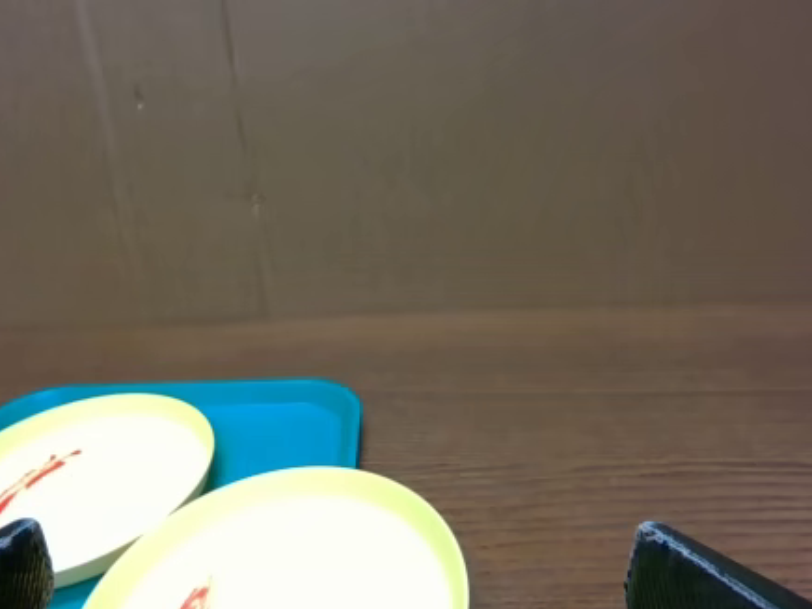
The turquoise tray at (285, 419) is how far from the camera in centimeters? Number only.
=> 46.0
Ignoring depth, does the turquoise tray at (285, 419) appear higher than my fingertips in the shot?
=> yes
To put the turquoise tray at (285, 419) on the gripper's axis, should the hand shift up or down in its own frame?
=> down
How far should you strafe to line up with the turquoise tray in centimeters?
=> left by 4.0
